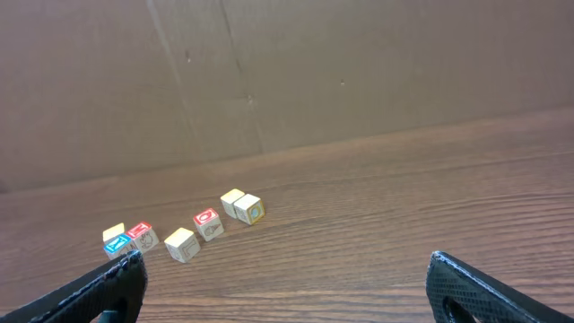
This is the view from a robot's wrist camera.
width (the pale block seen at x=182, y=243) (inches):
1.5
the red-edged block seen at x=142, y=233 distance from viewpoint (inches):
16.4
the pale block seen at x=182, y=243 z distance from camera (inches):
14.9
